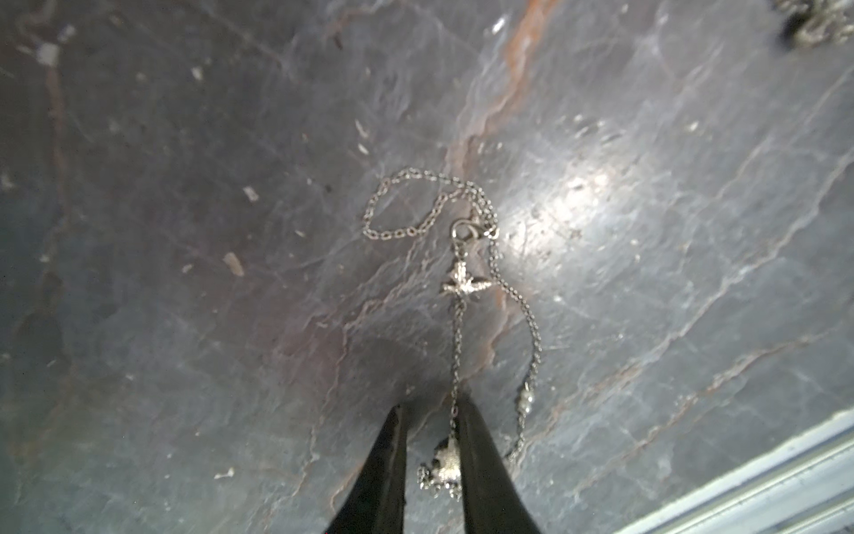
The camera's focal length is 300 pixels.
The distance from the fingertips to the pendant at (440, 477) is 0.02 meters.
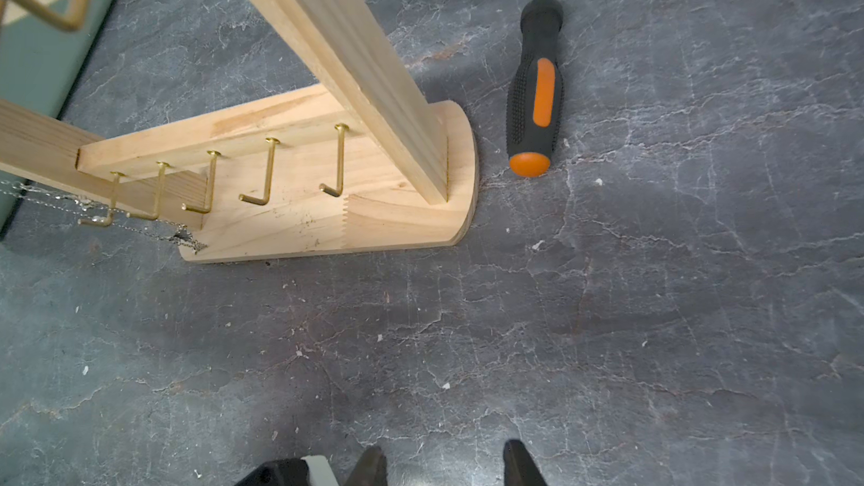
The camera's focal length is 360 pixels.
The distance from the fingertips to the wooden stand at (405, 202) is 0.17 meters.
